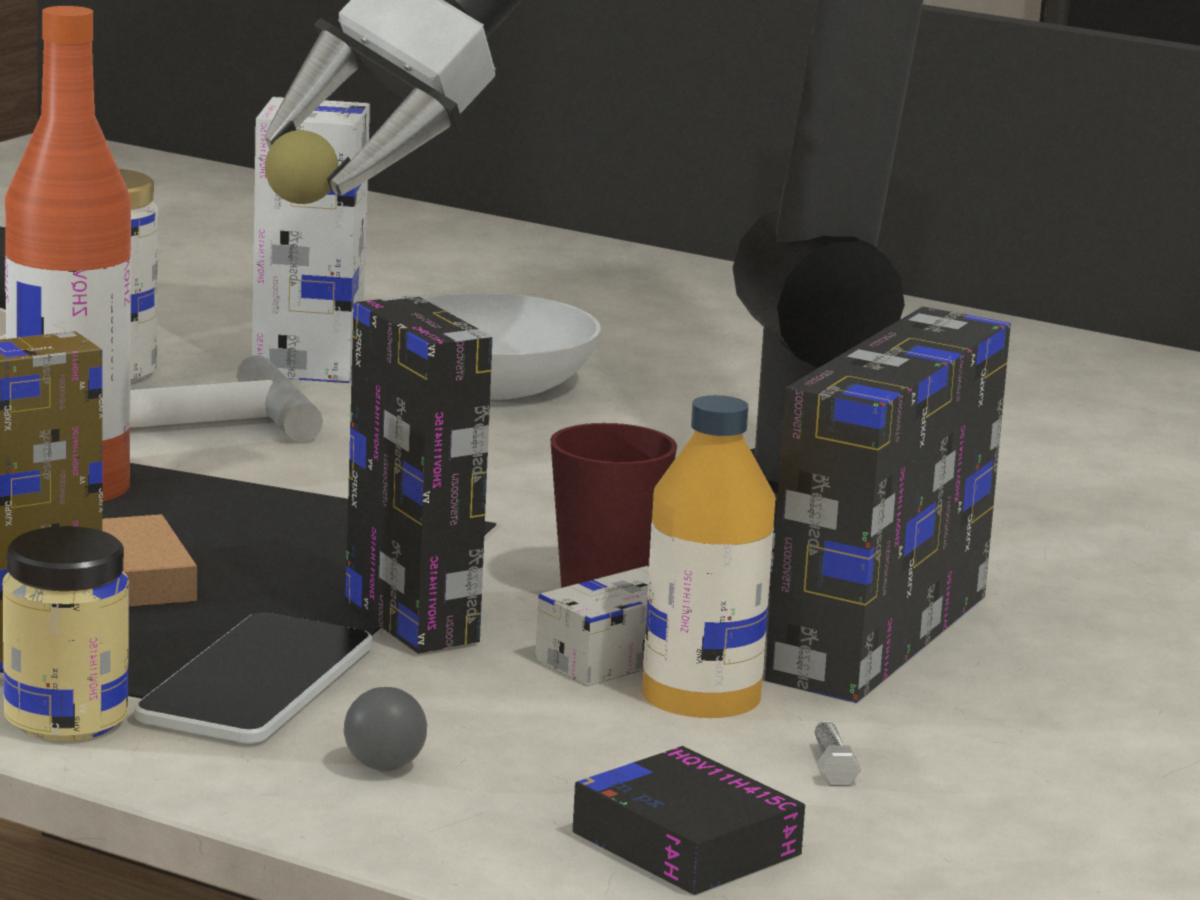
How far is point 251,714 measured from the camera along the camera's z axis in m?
1.710

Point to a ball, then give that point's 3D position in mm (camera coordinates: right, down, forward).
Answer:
(300,166), at (-172, -163, 1877)

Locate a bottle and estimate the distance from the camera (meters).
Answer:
(74, 231), 1.965 meters

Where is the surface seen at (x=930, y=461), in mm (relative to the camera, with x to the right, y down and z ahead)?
(184, 6, 1820)

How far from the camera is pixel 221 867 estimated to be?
1597 millimetres

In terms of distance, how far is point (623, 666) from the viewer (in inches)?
71.14

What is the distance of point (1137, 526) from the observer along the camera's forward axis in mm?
2087

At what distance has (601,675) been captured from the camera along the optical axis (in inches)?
70.77

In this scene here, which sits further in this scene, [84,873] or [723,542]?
[84,873]

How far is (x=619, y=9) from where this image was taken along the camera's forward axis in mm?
2635

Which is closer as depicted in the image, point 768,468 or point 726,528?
point 726,528

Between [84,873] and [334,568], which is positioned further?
[84,873]

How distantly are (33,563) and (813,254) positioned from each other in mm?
539

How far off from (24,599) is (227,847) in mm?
177

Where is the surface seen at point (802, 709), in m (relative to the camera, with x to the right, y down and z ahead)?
(0.110, 0.141, 1.778)

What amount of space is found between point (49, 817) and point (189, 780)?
0.072 metres

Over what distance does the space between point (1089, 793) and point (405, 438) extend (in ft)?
1.373

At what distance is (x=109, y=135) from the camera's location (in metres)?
2.922

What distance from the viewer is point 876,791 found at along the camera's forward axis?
1.681 m
